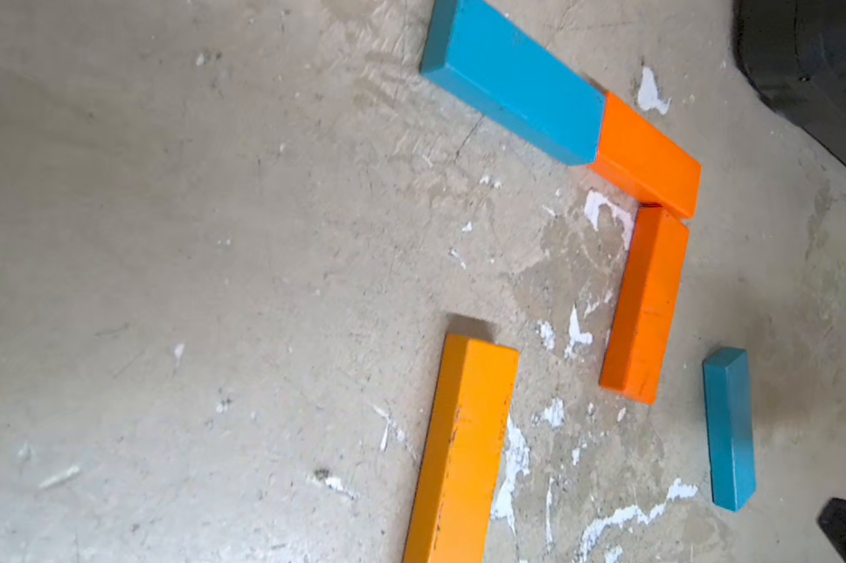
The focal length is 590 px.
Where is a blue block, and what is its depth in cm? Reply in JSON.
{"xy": [491, 66], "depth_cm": 21.3}
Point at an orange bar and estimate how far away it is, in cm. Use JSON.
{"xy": [642, 161], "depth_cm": 27.9}
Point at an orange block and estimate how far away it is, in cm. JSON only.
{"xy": [479, 368], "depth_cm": 21.9}
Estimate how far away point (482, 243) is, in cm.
23.6
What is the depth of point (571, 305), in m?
0.27
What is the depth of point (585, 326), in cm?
28.1
